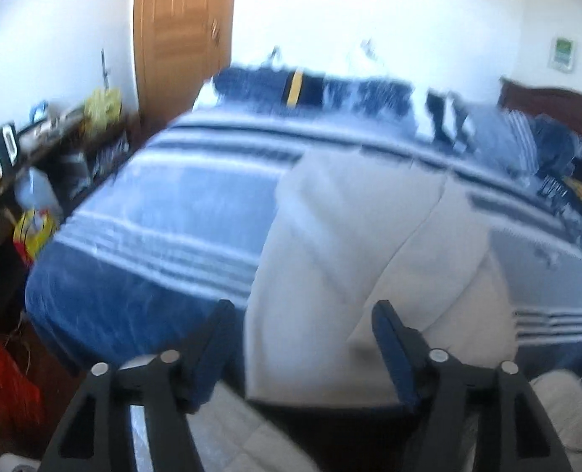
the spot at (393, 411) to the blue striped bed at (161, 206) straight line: 52.3 centimetres
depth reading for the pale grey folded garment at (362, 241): 41.6 centimetres
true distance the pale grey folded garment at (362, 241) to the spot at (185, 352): 37.6 centimetres
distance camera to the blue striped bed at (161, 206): 47.2 centimetres
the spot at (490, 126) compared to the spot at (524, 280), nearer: the spot at (524, 280)
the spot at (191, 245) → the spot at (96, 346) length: 22.4 centimetres
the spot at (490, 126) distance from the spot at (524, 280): 69.0 centimetres
